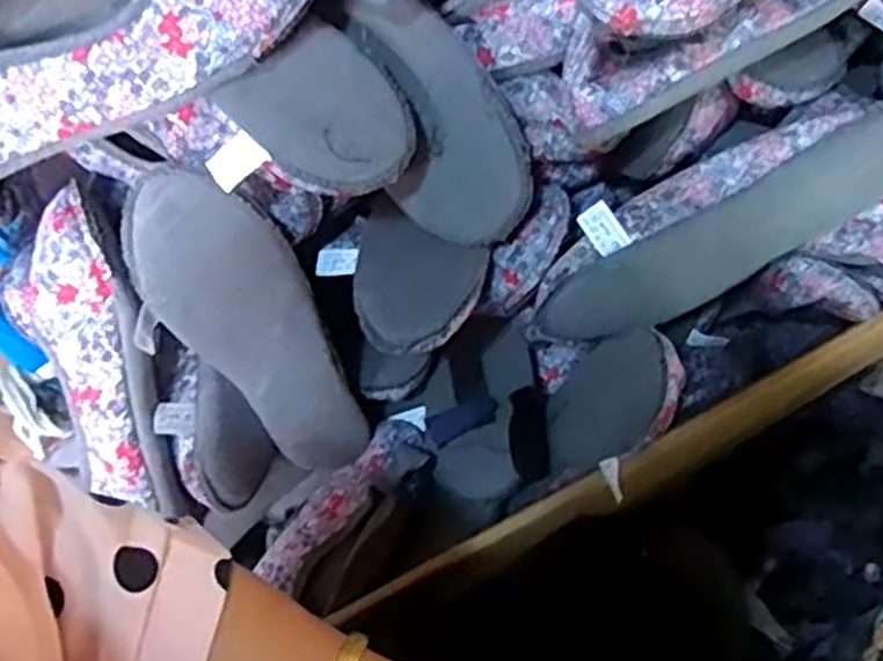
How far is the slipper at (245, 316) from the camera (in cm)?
58.2
